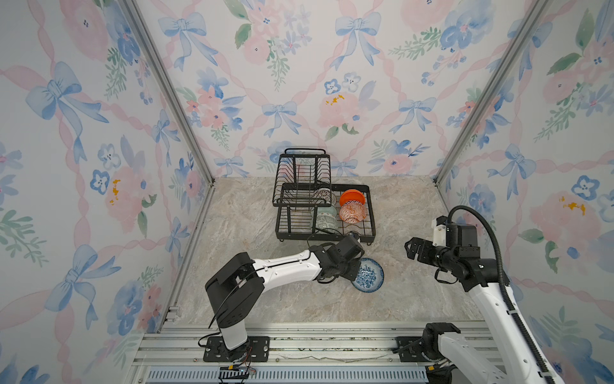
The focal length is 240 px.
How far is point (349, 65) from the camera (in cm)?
85.6
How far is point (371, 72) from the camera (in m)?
0.875
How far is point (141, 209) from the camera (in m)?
0.755
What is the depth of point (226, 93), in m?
0.922
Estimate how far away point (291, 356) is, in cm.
74.3
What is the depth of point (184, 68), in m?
0.852
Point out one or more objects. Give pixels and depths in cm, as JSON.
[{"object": "aluminium base rail frame", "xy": [300, 352], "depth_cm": 75.4}]
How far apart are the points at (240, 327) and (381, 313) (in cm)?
49.1
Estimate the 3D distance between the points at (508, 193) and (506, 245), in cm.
18.3
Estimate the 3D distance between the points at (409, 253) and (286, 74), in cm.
75.1
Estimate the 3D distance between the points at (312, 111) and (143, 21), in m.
0.608
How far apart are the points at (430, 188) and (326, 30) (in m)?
0.848
